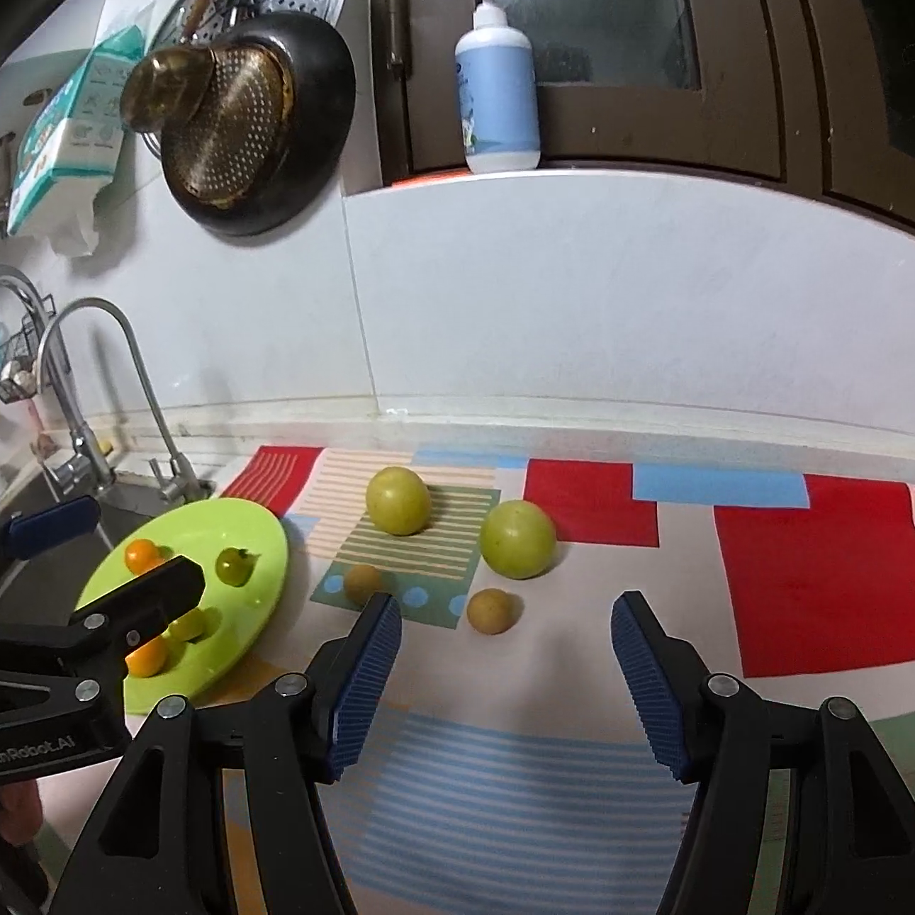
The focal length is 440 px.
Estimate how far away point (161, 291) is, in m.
0.355
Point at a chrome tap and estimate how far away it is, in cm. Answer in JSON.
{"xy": [182, 484], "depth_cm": 37.3}
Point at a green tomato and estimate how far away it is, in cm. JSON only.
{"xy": [517, 532], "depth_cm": 26.1}
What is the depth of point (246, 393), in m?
0.418
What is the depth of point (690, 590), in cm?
25.8
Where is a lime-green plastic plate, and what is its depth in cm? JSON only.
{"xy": [198, 529], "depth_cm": 31.6}
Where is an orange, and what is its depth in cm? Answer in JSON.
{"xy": [154, 654], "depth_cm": 19.5}
